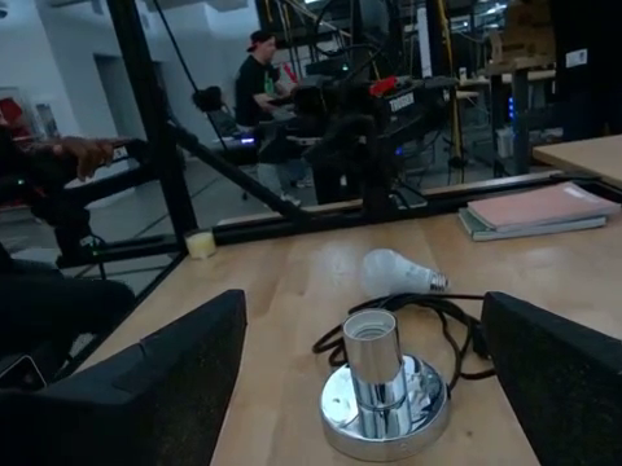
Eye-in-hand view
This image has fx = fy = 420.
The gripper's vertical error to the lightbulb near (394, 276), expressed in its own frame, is 0.153 m down.
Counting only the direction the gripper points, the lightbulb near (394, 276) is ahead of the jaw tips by 0.326 m.
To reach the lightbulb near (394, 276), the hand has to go right.
